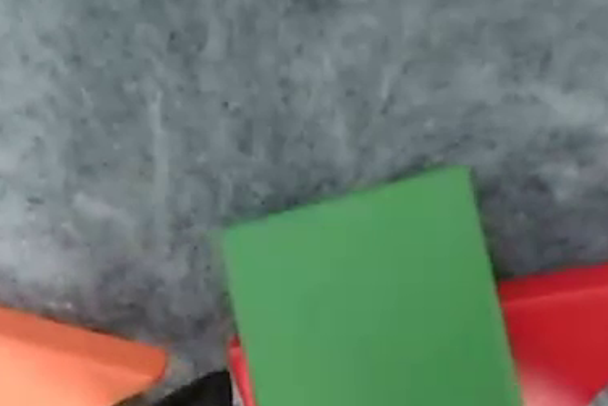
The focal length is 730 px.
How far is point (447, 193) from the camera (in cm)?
9.1
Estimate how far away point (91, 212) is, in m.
0.12
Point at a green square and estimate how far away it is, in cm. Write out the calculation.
Location: (367, 309)
Opposite edges: (247, 352), (496, 295)
Size in pixels = sqrt((496 - 247)^2 + (352 - 295)^2) = 255 px
Actual size ≈ 3.3 cm
Distance from the camera = focal length * actual size / size in pixels = 730 * 3.3 / 255 = 9.4 cm
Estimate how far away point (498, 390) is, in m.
0.09
